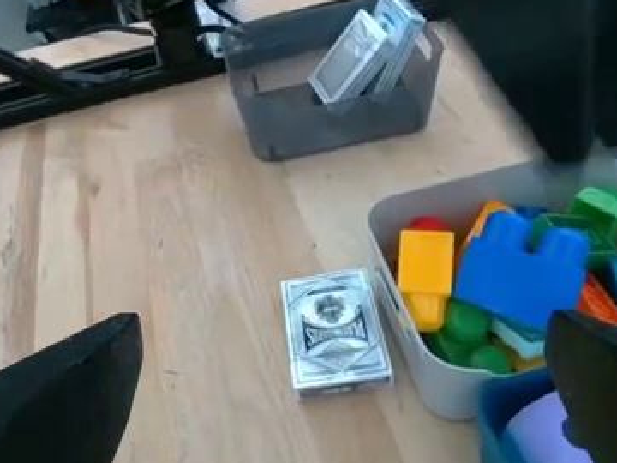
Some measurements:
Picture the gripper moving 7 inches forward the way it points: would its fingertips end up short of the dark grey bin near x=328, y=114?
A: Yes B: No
A
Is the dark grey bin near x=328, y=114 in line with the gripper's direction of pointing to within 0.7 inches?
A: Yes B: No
B
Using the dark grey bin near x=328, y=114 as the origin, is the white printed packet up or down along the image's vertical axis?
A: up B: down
B
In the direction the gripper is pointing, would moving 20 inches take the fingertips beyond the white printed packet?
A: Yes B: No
A
